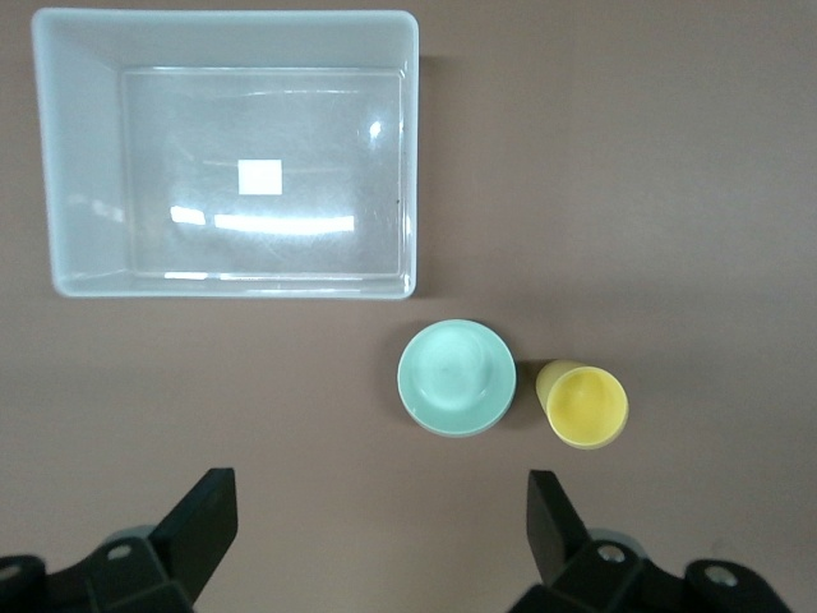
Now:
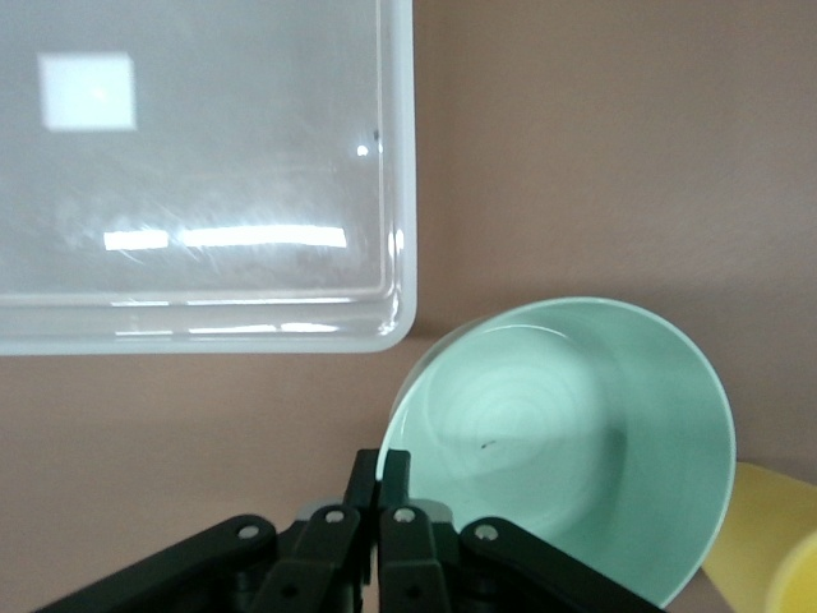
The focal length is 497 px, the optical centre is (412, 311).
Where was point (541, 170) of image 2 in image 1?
[474, 219]
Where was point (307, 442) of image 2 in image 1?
[360, 346]
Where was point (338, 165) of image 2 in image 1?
[378, 215]
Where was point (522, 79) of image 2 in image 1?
[466, 176]
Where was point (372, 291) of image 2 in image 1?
[393, 275]
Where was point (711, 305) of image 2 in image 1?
[554, 284]
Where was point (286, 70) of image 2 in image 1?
[355, 169]
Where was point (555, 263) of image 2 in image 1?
[480, 263]
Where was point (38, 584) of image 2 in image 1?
[231, 412]
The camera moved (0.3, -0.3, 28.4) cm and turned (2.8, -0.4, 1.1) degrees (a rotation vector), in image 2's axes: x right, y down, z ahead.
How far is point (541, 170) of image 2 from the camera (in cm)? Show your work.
Same point in image 1: (474, 219)
Lens distortion: small
Corrected for the turn = (474, 219) rotated by (-2.8, 0.4, -1.1) degrees = (475, 243)
Disparity in y = 243 − 170 = 73 px
Pixels from centre = 243 − 311 = -68 px
Depth = (focal length × move down − pixels from centre × move ahead) ÷ disparity = (497 × (-0.3) − (-68) × 28.4) ÷ 73 = (-149.1 − (-1931.2)) ÷ 73 = 1782.1 ÷ 73 = 24.4 cm
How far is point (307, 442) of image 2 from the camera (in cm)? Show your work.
Same point in image 1: (360, 346)
Lens distortion: small
Corrected for the turn = (360, 346) rotated by (-2.8, 0.4, -1.1) degrees = (364, 371)
Disparity in y = 371 − 442 = -71 px
Pixels from centre = 371 − 311 = 60 px
Depth = (focal length × move down − pixels from centre × move ahead) ÷ disparity = (497 × (-0.3) − 60 × 28.4) ÷ (-71) = (-149.1 − 1704) ÷ (-71) = -1853.1 ÷ (-71) = 26.1 cm
